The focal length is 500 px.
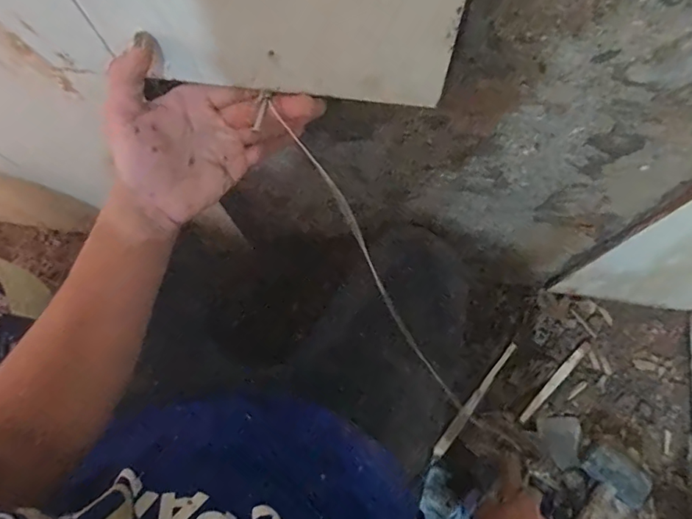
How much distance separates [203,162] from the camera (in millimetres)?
415

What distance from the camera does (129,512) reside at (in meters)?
0.31

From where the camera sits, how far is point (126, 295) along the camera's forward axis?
1.373 ft

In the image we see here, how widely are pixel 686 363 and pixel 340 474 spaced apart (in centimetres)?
64.1

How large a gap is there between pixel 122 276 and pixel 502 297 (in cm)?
64.4

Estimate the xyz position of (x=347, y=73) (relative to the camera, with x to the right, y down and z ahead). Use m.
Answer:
(0.001, -0.133, 0.360)

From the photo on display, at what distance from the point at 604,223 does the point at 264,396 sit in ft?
1.45

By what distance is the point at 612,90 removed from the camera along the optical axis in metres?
0.36

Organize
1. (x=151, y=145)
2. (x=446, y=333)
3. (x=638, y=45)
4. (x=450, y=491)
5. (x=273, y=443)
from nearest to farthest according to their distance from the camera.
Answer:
(x=638, y=45), (x=151, y=145), (x=273, y=443), (x=446, y=333), (x=450, y=491)

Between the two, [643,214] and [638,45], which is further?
[643,214]

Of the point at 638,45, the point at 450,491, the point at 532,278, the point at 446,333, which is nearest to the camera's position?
the point at 638,45

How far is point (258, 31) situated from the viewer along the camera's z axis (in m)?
0.33

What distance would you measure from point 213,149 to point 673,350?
0.81 m

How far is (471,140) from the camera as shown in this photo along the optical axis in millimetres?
458

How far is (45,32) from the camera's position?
36.4 centimetres

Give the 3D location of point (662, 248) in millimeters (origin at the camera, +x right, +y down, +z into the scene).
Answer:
(375, -13, 595)

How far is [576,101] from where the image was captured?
383 millimetres

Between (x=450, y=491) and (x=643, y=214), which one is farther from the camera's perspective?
(x=450, y=491)

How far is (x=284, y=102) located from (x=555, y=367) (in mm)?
662

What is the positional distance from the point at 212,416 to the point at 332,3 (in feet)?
1.36

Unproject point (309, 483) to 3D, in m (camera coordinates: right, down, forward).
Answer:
(-0.037, 0.227, 0.508)

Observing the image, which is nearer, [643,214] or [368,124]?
[368,124]

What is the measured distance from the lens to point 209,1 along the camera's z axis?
30.8 cm
